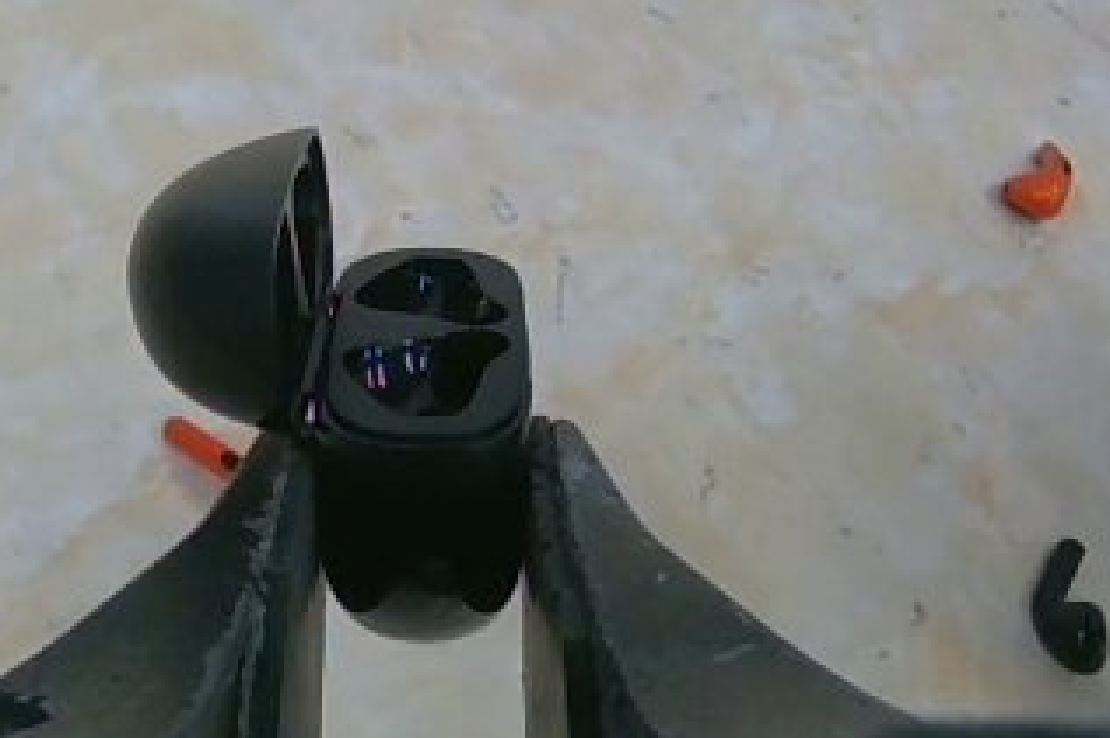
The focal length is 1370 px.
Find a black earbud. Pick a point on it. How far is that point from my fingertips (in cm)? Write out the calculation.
Where the fingertips would meet: at (432, 455), depth ≈ 14.9 cm
Black earbud: at (1073, 627), depth ≈ 30.0 cm
Ahead = object depth − fingertip depth = 30.0 − 14.9 = 15.1 cm
Right of the fingertips ≈ 14.2 cm
Down from the fingertips ≈ 5.8 cm
Straight-line distance = √(ahead² + right² + down²) = √(15.1² + 14.2² + 5.8²) = 21.5 cm
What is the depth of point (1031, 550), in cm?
31.7
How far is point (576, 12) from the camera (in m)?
0.38
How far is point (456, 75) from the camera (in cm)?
35.0
